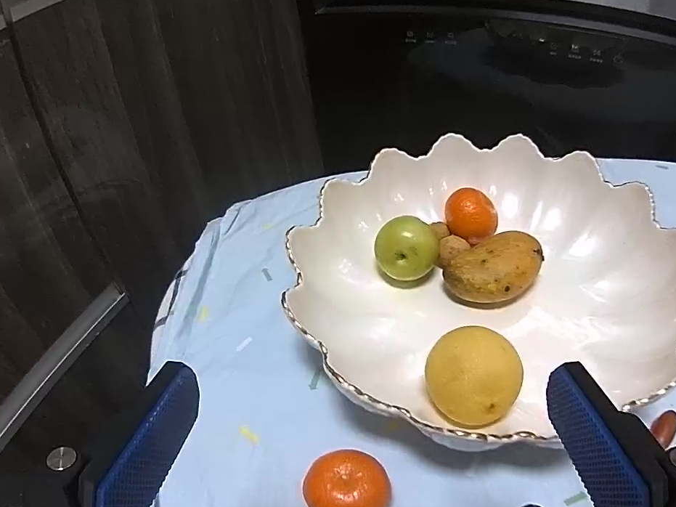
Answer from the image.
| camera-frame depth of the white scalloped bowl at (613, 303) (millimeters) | 297 |
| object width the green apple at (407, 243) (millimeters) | 47 |
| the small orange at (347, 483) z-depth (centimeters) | 20 |
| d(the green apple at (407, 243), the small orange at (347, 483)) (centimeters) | 17 |
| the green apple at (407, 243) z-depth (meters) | 0.32 |
